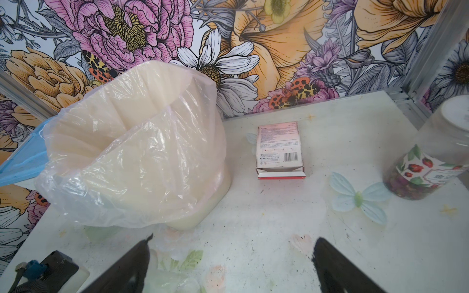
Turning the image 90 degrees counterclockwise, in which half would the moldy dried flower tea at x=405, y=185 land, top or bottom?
top

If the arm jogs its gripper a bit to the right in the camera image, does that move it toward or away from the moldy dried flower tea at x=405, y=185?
toward

